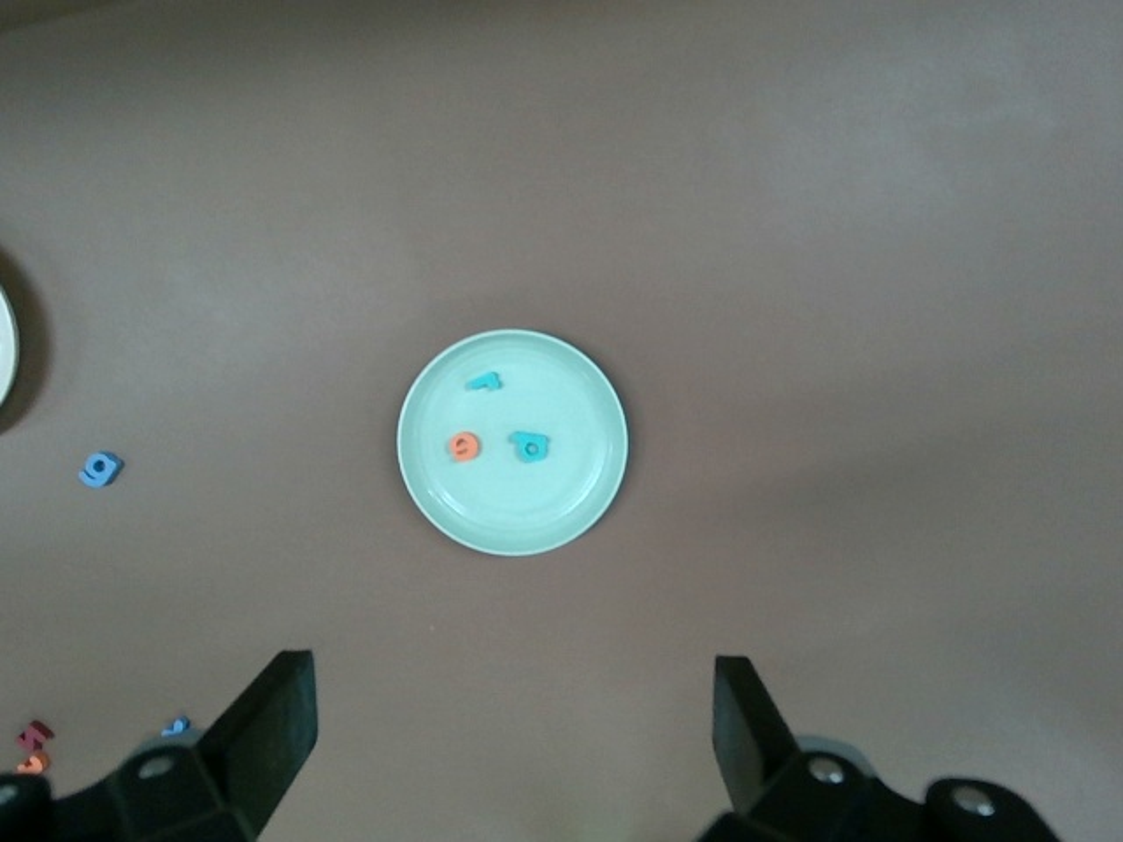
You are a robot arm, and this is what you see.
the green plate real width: 8 inches.
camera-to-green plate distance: 24 inches.
